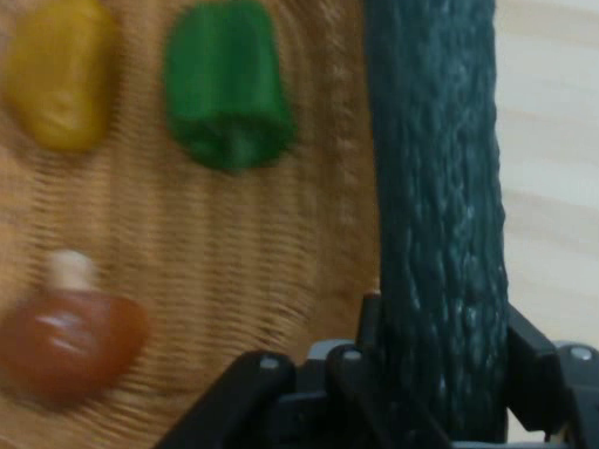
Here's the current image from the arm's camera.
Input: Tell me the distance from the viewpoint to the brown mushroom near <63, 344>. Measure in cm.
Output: 34.8 centimetres.
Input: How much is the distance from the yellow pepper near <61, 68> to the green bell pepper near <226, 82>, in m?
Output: 0.094 metres.
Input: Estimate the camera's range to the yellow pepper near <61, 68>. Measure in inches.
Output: 14.9 inches.
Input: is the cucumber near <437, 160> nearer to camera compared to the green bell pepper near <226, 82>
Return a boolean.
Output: True
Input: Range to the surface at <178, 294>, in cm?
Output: 39.2 centimetres.
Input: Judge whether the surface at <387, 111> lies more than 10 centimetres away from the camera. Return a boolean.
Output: True
